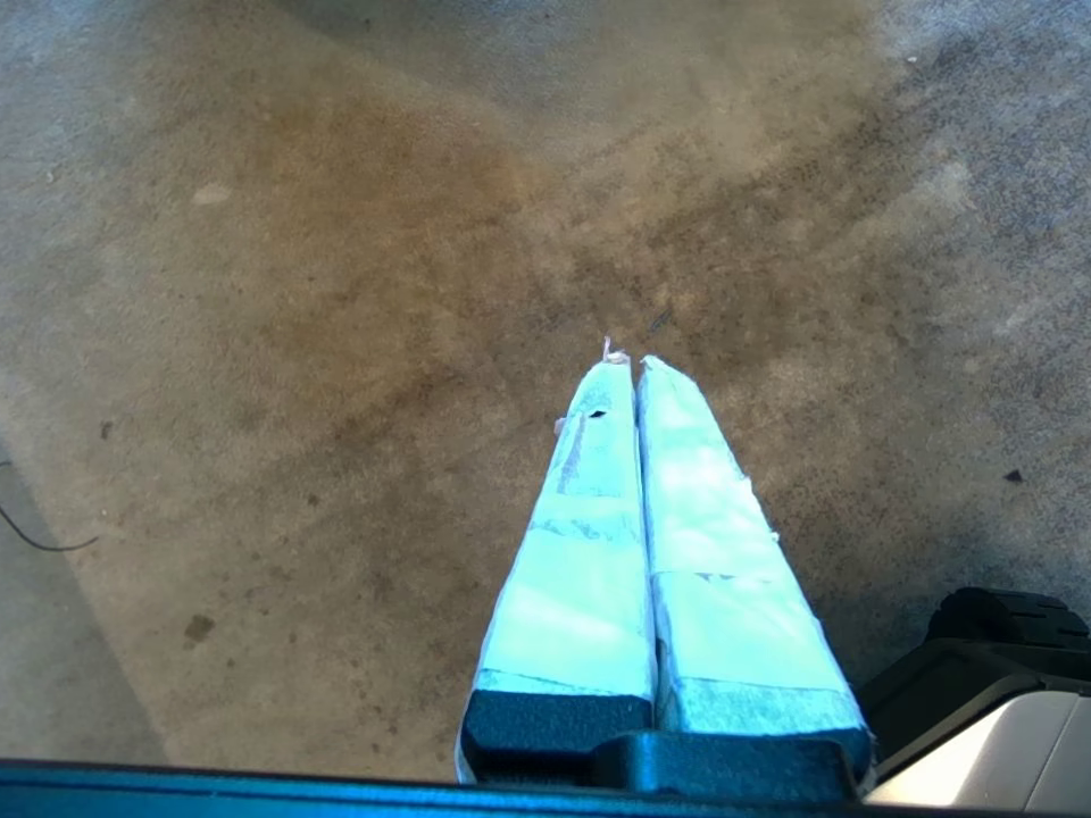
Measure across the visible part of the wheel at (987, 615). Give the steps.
True size ≈ 10.1 cm
Endpoints: (935, 612), (1083, 622)
Apparent size = √((1083 - 935)² + (622 - 612)²) = 148 px
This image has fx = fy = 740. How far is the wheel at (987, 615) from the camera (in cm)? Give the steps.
Depth = focal length · true size / apparent size = 740 · 10.1 / 148 = 50.5 cm
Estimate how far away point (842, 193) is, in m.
0.588
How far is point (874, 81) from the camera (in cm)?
58.7
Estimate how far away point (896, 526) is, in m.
0.590
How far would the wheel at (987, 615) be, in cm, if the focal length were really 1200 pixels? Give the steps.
Depth = focal length · true size / apparent size = 1200 · 10.1 / 148 = 81.9 cm
